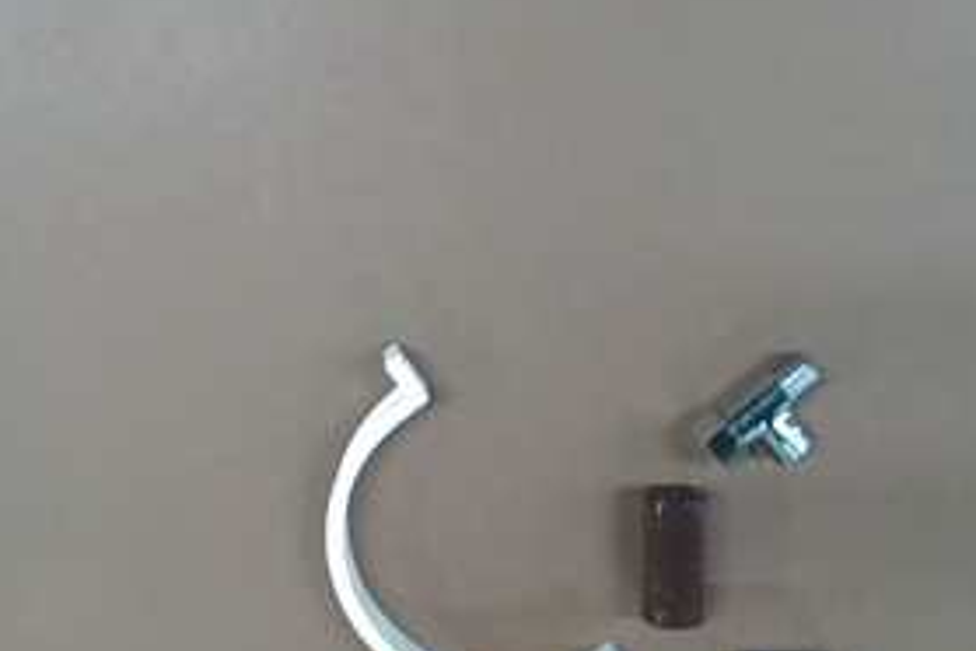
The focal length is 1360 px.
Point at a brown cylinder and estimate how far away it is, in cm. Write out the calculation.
Position in the image: (673, 603)
Opposite edges: (673, 484), (673, 628)
Span in the image = 628 - 484 = 144 px
Real span ≈ 6.6 cm
Depth = focal length · real span / span in the image = 1360 · 6.6 / 144 = 62.3 cm
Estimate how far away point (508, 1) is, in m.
0.603
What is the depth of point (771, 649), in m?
0.639
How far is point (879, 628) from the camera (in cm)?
63.4
